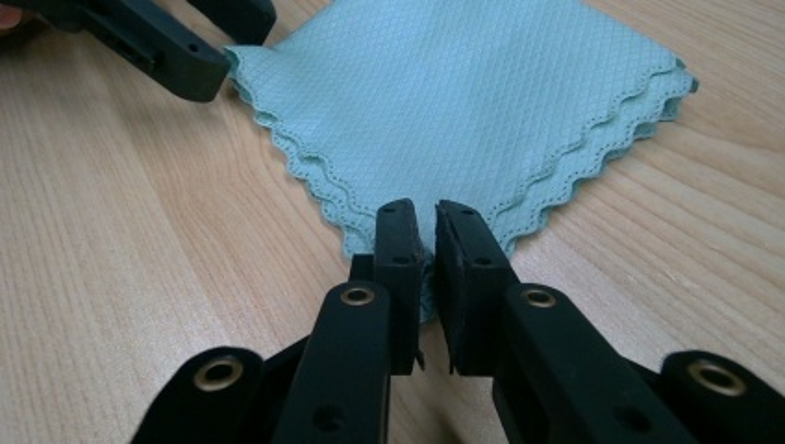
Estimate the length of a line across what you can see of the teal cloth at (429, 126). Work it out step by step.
Physical size ≈ 13.0 cm
Edges: (270, 128), (655, 124)
Size in the image = sqrt((655 - 270)^2 + (128 - 124)^2) = 385 px
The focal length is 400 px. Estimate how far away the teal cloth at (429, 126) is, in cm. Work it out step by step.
Distance = focal length * physical size / size in the image = 400 * 13.0 / 385 = 13.5 cm
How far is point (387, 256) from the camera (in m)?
0.07
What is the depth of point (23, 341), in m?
0.11
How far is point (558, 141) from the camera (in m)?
0.13
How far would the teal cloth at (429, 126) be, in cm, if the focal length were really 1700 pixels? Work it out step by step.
Distance = focal length * physical size / size in the image = 1700 * 13.0 / 385 = 57.4 cm
